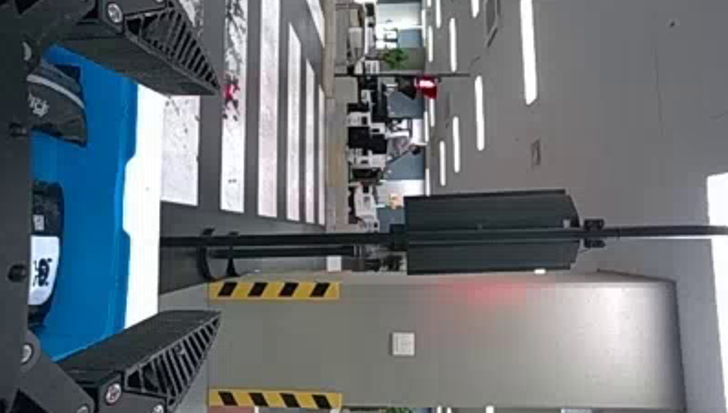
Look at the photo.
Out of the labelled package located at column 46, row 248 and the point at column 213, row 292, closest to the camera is the labelled package located at column 46, row 248.
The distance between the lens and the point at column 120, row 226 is 42cm.
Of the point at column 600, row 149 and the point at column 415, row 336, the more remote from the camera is the point at column 600, row 149.
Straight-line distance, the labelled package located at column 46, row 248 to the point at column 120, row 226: 7cm.
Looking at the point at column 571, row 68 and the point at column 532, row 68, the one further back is the point at column 532, row 68.
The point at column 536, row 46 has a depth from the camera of 406cm.
